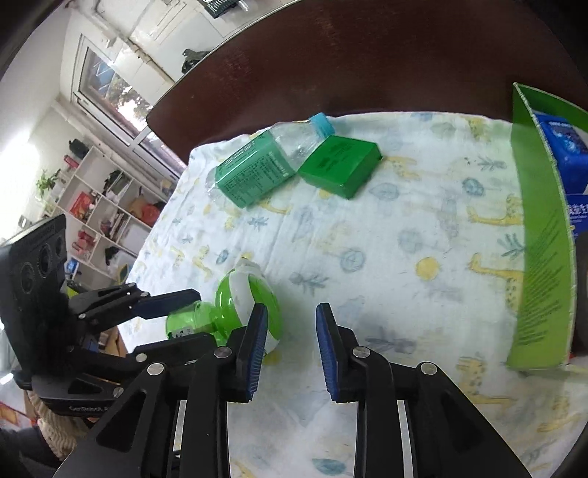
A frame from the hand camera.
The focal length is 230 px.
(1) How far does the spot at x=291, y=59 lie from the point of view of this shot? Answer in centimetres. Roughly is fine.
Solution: 17
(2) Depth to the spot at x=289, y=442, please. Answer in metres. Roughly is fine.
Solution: 0.12
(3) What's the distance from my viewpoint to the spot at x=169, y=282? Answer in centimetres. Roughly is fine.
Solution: 28
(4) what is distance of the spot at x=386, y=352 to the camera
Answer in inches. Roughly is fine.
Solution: 5
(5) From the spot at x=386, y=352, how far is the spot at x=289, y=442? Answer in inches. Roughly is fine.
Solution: 4
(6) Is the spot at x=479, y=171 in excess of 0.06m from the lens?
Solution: Yes
